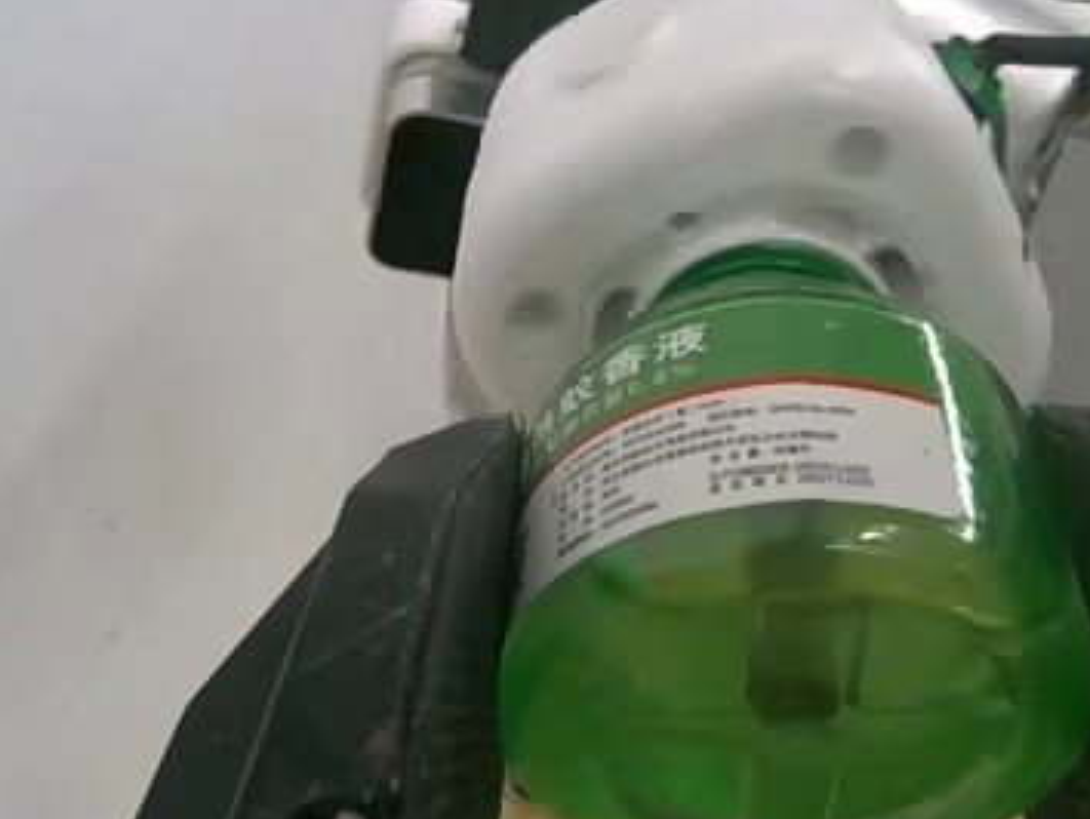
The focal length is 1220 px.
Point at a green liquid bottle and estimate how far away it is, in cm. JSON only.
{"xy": [805, 645], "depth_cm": 7.2}
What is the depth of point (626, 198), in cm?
10.3
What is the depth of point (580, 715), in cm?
7.8
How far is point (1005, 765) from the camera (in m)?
0.08
